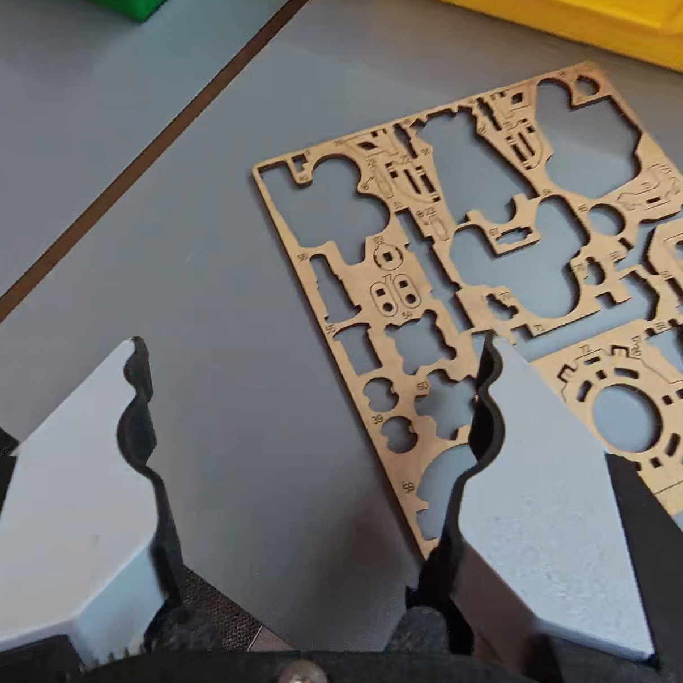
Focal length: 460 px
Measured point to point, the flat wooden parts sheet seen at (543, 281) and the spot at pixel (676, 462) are 8 cm apart.
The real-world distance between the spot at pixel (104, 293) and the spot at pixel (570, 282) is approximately 18 cm.
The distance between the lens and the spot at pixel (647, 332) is 18 cm.
